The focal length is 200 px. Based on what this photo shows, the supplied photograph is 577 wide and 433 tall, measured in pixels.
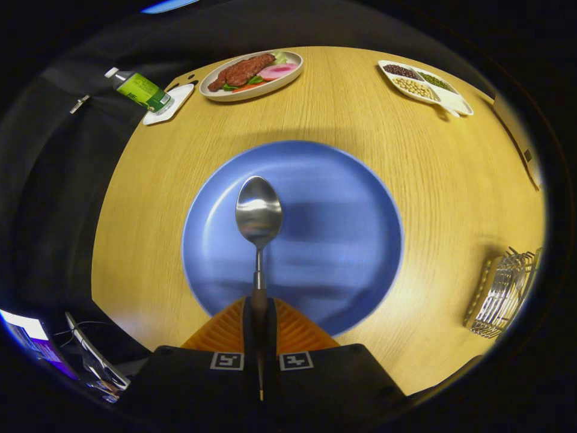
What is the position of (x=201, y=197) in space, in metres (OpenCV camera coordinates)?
(-0.087, -0.023, 0.185)

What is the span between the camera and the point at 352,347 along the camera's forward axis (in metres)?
0.065

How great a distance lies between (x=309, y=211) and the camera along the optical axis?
0.603 ft

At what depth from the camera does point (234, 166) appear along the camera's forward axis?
0.630ft

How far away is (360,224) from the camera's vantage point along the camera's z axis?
6.62 inches

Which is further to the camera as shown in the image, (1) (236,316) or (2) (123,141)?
(2) (123,141)

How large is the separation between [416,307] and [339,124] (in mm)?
245

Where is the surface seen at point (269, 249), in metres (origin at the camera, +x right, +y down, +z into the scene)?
(-0.017, 0.035, 0.182)

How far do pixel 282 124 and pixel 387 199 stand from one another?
6.77 inches

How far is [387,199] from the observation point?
15.8cm

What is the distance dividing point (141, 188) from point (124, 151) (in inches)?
8.89

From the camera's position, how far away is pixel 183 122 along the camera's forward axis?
0.300 metres

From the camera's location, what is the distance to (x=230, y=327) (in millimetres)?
90

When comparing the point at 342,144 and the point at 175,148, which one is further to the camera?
the point at 175,148

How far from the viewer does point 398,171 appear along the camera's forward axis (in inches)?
7.12

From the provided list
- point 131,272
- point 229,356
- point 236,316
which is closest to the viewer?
point 229,356

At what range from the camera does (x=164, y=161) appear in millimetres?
276

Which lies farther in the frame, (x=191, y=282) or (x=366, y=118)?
(x=366, y=118)

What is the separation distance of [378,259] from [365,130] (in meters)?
0.168

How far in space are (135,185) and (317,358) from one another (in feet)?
1.296

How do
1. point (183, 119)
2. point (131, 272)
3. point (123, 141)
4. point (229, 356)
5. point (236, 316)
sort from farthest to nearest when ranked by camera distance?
point (123, 141), point (183, 119), point (131, 272), point (236, 316), point (229, 356)

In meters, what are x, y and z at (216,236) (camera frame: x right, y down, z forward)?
(-0.074, 0.024, 0.193)

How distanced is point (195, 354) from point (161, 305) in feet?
0.693
